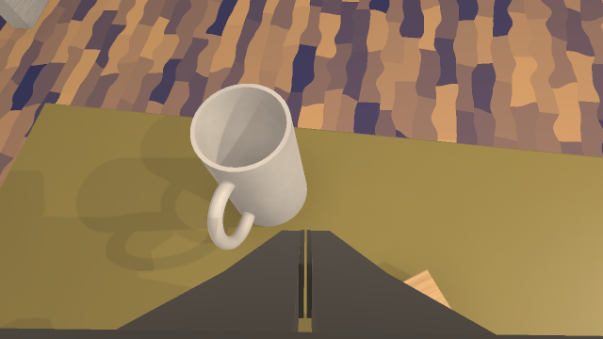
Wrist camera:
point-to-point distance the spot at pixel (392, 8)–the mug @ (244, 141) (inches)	51.2
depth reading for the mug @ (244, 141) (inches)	12.9
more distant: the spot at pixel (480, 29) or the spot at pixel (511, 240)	spot at pixel (480, 29)
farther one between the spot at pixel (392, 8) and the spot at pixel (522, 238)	spot at pixel (392, 8)
